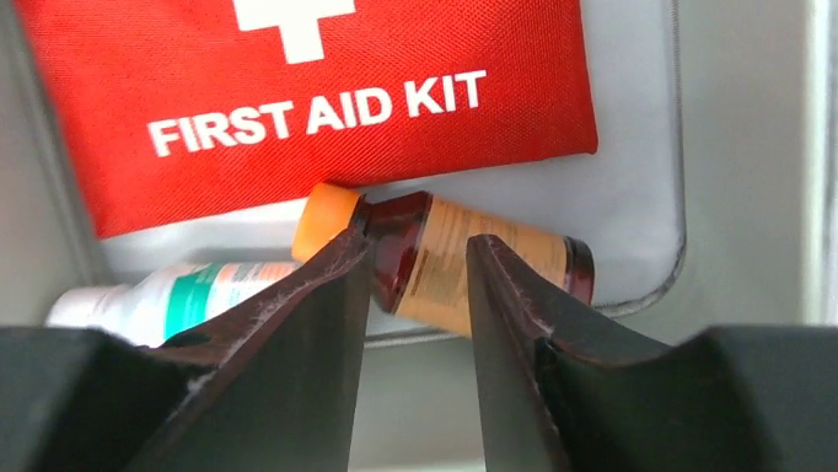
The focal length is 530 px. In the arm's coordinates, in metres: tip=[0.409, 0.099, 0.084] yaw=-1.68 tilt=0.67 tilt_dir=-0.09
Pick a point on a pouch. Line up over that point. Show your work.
Pouch: at (295, 35)
Where the gripper would land: (421, 209)
Gap right in the picture ~ -0.040 m
Gap up in the picture ~ 0.057 m
Picture right, in the arm's axes = (cos(yaw), sin(yaw)) = (cos(-1.68), sin(-1.68)) = (-0.109, -0.994)
Picture up, in the arm's axes = (-sin(yaw), cos(yaw)) = (0.994, -0.109)
Move = gap right * picture right + gap up * picture up = -0.040 * (-0.109, -0.994) + 0.057 * (0.994, -0.109) = (0.061, 0.034) m
New position = tip + move = (0.409, 0.099) + (0.061, 0.034) = (0.470, 0.133) m
Length of the move = sqrt(0.061**2 + 0.034**2) = 0.070 m
Lined up to begin with (within 0.02 m)? 0.070 >= 0.02, so no
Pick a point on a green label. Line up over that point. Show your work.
Green label: at (191, 290)
Where the gripper would land: (421, 209)
Gap right in the picture ~ -0.080 m
Gap up in the picture ~ -0.030 m
Picture right, in the arm's axes = (cos(yaw), sin(yaw)) = (cos(-1.68), sin(-1.68)) = (-0.109, -0.994)
Picture up, in the arm's axes = (-sin(yaw), cos(yaw)) = (0.994, -0.109)
Move = gap right * picture right + gap up * picture up = -0.080 * (-0.109, -0.994) + (-0.030) * (0.994, -0.109) = (-0.021, 0.083) m
New position = tip + move = (0.409, 0.099) + (-0.021, 0.083) = (0.388, 0.182) m
Length of the move = sqrt((-0.021)**2 + 0.083**2) = 0.086 m
Lined up to begin with (within 0.02 m)? 0.086 >= 0.02, so no
